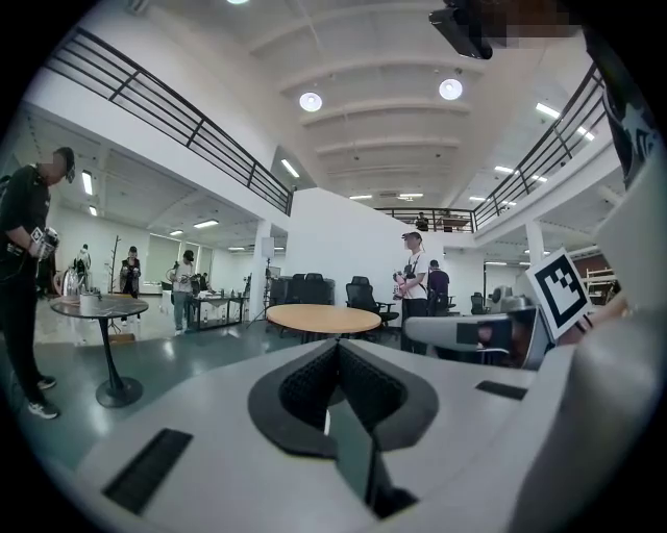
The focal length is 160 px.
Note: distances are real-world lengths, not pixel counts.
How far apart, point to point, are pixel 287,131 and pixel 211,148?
8.5ft
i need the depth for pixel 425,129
12.0ft
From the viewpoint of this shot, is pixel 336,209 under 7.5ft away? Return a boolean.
false
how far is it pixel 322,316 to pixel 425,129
20.0ft
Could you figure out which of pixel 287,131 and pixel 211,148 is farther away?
pixel 287,131
